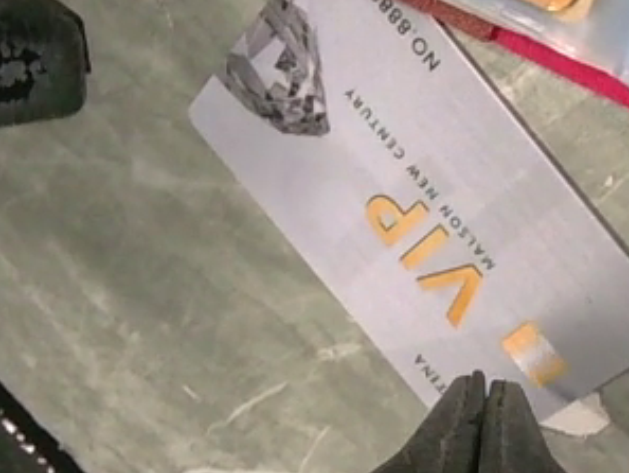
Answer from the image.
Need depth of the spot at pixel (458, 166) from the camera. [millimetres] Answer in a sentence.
That's 152 millimetres.
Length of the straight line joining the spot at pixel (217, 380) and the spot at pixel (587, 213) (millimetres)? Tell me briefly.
Roughly 100 millimetres.
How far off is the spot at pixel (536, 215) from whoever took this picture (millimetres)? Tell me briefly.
Around 146 millimetres.
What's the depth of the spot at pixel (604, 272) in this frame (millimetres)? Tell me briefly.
Approximately 142 millimetres.
